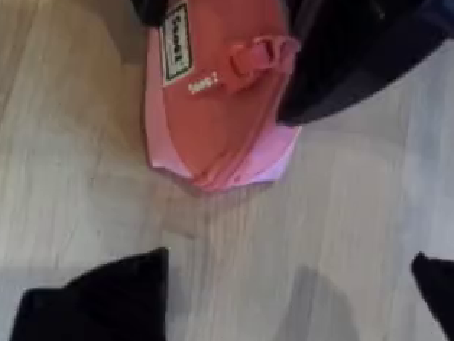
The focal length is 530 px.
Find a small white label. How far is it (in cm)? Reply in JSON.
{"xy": [174, 31], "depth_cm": 25.0}
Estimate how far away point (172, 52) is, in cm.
25.2
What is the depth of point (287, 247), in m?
0.293
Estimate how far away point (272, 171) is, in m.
0.267
